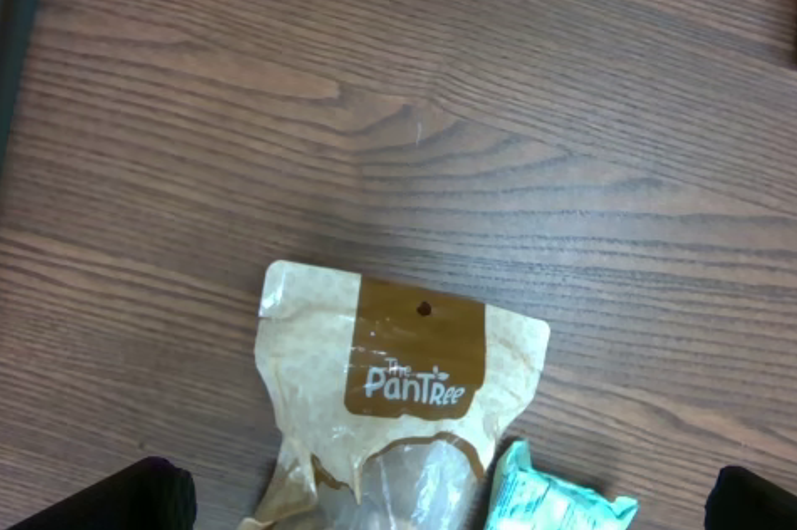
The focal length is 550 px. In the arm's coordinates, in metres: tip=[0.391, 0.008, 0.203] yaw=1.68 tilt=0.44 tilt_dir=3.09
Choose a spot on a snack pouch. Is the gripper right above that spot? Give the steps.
Snack pouch: pixel (400, 364)
Going straight down, the gripper lands at: (417, 364)
Error right in the picture ≈ -0.008 m
Error up in the picture ≈ 0.000 m
Picture right, in the arm's axes = (cos(yaw), sin(yaw)) = (cos(1.68), sin(1.68)) = (-0.109, 0.994)
Picture up, in the arm's axes = (-sin(yaw), cos(yaw)) = (-0.994, -0.109)
Move = error right × picture right + error up × picture up = -0.008 × (-0.109, 0.994) + 0.000 × (-0.994, -0.109) = (0.001, -0.008) m
Target = tip + move = (0.391, 0.008) + (0.001, -0.008) = (0.392, 0.000) m
Distance to move = √(0.001² + (-0.008)²) = 0.008 m
Lined up (within 0.02 m)? 0.008 < 0.02, so yes
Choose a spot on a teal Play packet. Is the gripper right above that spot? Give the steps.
Teal Play packet: pixel (556, 524)
Going straight down, the gripper lands at: (417, 364)
Error right in the picture ≈ 0.072 m
Error up in the picture ≈ -0.084 m
Picture right, in the arm's axes = (cos(yaw), sin(yaw)) = (cos(1.68), sin(1.68)) = (-0.109, 0.994)
Picture up, in the arm's axes = (-sin(yaw), cos(yaw)) = (-0.994, -0.109)
Move = error right × picture right + error up × picture up = 0.072 × (-0.109, 0.994) + (-0.084) × (-0.994, -0.109) = (0.076, 0.081) m
Target = tip + move = (0.391, 0.008) + (0.076, 0.081) = (0.467, 0.089) m
Distance to move = √(0.076² + 0.081²) = 0.111 m
Lined up (within 0.02 m)? 0.111 ≥ 0.02, so no
